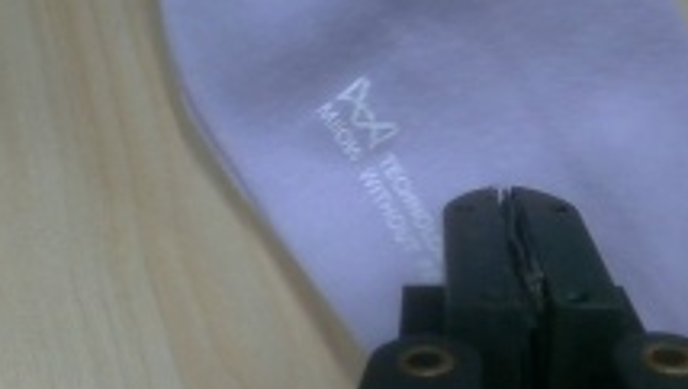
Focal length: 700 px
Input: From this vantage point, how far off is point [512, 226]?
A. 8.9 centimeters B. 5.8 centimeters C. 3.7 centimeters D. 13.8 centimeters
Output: A
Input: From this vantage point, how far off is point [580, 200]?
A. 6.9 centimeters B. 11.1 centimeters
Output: B
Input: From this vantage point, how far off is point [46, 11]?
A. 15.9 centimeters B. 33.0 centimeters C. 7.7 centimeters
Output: A
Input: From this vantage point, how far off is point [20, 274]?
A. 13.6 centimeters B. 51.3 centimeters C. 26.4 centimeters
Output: A
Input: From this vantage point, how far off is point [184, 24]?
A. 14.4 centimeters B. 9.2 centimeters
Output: A
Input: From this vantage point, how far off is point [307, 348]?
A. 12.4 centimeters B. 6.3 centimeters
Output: A
